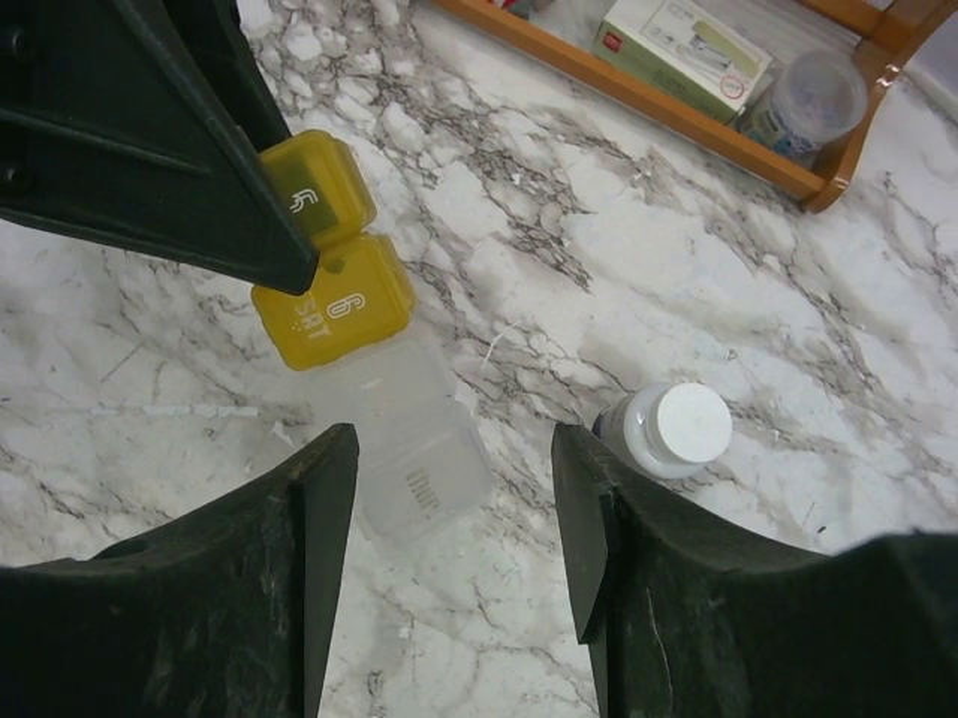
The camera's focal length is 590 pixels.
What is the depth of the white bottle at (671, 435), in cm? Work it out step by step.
Actual size ≈ 4.7 cm
Edge pixels: (641, 391), (697, 471)
Apparent size = √((697 − 641)² + (471 − 391)²) = 98 px
Distance = focal length × actual size ÷ apparent size = 590 × 4.7 ÷ 98 = 28.3 cm
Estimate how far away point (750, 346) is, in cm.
38.9
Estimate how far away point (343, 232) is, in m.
0.158
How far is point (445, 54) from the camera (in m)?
0.412
